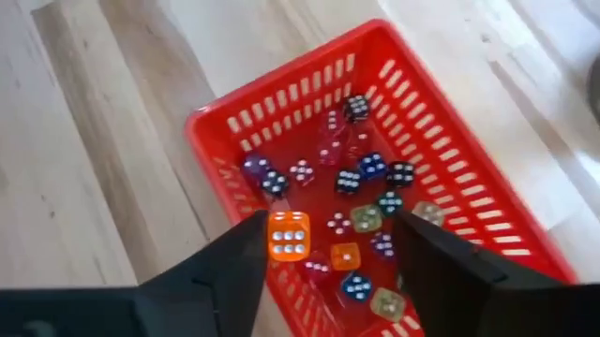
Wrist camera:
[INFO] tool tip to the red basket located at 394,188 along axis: 0.072 meters
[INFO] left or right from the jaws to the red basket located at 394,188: right
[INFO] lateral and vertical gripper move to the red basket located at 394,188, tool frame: right 0.042 meters / down 0.021 meters
